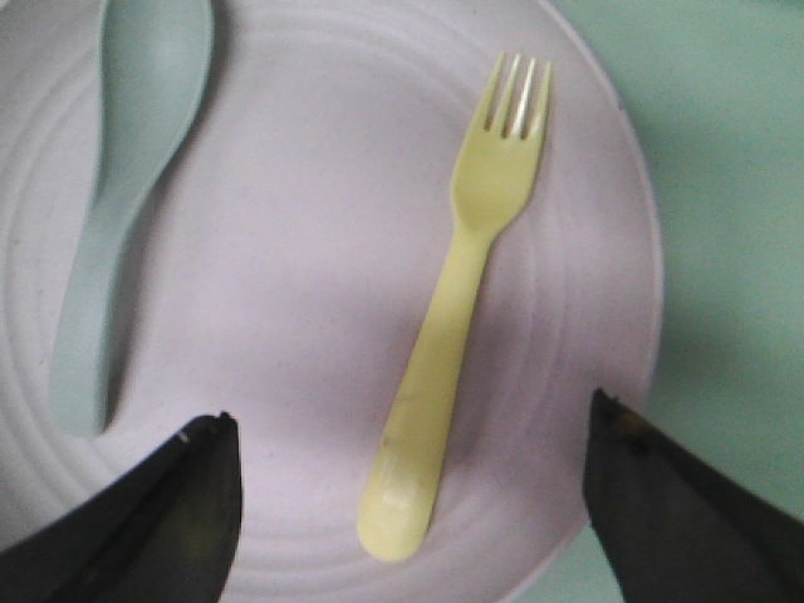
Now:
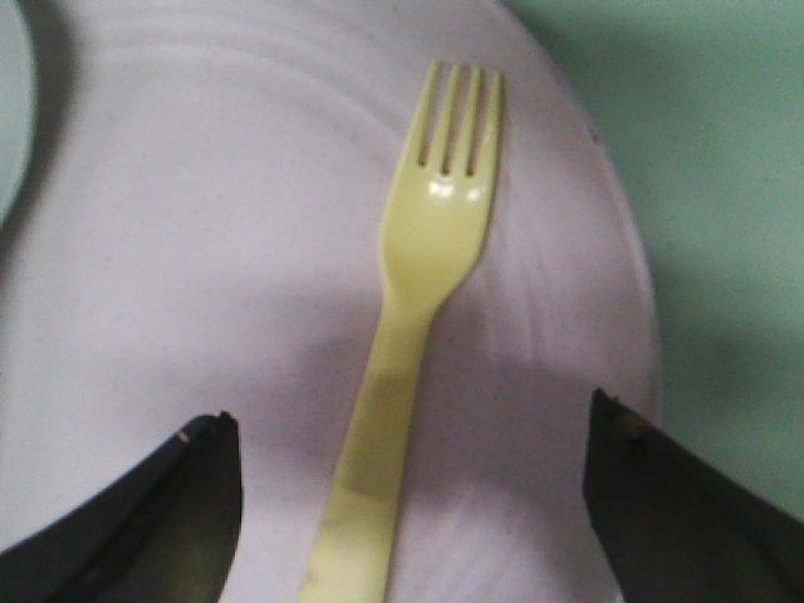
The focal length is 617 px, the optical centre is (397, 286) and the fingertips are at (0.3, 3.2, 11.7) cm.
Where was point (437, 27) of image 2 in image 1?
[506, 27]
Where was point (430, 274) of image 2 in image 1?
[489, 208]
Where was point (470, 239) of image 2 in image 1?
[522, 183]
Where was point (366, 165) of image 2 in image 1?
[443, 129]
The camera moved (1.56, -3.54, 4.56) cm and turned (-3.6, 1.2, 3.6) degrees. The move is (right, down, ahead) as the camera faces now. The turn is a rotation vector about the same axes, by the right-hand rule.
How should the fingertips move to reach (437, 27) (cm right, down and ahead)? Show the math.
Match in image 1: (506, 27)
Lens distortion: small
Corrected for the turn = (506, 27) rotated by (3.6, -1.2, -3.6) degrees = (478, -25)
Shift in y = -25 - 27 = -52 px
Pixels from centre = -25 - 286 = -311 px
Depth = (focal length * move down - pixels from centre * move ahead) / shift = (617 * (-3.54) - (-311) * 4.56) / (-52) = (-2184.18 - (-1418.16)) / (-52) = -766.02 / (-52) = 14.7 cm
Right of the camera = (x - centre x) * depth / focal length = (437 - 397) * 14.7 / 617 = 1.0 cm
Down from the camera = (y - centre y) * depth / focal length = (27 - 286) * 14.7 / 617 = -6.2 cm
Offset = (right, down, depth) - fingertips = (1.0, -6.2, 14.7) - (0.3, 3.2, 11.7) = (0.7, -9.4, 3.0) cm
Would the fingertips close on that exact spot? no
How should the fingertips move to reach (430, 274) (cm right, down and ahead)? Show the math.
Match in image 1: (489, 208)
Lens distortion: small
Corrected for the turn = (489, 208) rotated by (3.6, -1.2, -3.6) degrees = (470, 163)
Shift in y = 163 - 274 = -111 px
Pixels from centre = 163 - 286 = -123 px
Depth = (focal length * move down - pixels from centre * move ahead) / shift = (617 * (-3.54) - (-123) * 4.56) / (-111) = (-2184.18 - (-560.88)) / (-111) = -1623.3 / (-111) = 14.6 cm
Right of the camera = (x - centre x) * depth / focal length = (430 - 397) * 14.6 / 617 = 0.8 cm
Down from the camera = (y - centre y) * depth / focal length = (274 - 286) * 14.6 / 617 = -0.3 cm
Offset = (right, down, depth) - fingertips = (0.8, -0.3, 14.6) - (0.3, 3.2, 11.7) = (0.5, -3.5, 2.9) cm
Would the fingertips close on that exact spot? no
